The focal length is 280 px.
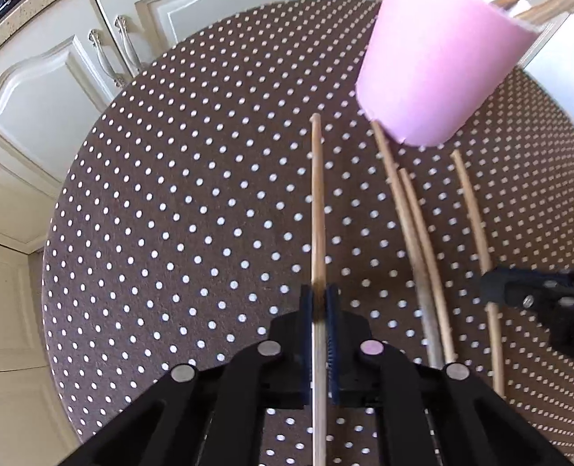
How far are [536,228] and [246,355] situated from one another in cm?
21.1

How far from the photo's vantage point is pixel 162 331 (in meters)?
0.13

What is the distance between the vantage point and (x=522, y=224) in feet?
0.48

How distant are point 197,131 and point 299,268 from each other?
4.03 inches

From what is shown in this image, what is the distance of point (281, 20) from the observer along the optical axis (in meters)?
0.19

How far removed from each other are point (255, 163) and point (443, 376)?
0.440ft

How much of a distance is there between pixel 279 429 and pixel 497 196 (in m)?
0.20

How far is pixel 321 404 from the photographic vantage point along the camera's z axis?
0.11 metres

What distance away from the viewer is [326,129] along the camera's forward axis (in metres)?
0.16

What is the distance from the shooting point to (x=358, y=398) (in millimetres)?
63

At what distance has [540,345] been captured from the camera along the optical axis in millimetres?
123

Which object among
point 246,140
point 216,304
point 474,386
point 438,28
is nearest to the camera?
point 474,386

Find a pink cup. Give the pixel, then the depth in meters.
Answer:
[440,71], 0.097 meters

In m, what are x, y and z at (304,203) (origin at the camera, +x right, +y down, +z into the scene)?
(0.009, -0.016, 0.146)

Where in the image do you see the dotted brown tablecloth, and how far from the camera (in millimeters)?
(178, 201), 145 millimeters

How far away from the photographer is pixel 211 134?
156mm

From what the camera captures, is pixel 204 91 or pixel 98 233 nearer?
pixel 98 233

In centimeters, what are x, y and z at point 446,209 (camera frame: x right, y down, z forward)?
(9.5, -1.4, 14.6)

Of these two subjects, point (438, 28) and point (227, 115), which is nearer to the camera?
point (438, 28)
